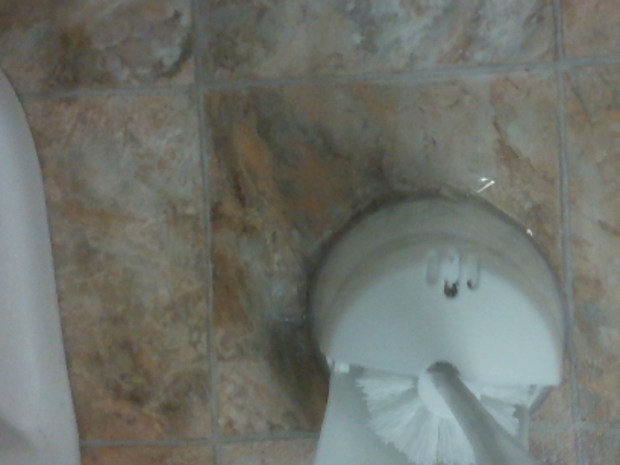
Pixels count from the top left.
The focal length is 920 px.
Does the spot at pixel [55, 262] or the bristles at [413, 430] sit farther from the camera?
the spot at pixel [55, 262]
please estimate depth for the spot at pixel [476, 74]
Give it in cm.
about 49.0 centimeters
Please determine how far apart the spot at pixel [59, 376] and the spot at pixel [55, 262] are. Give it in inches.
about 2.5 inches
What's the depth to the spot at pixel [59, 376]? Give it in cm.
about 51.9 centimeters
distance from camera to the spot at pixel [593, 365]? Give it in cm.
about 48.6 centimeters
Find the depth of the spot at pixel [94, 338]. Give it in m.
about 0.523 meters
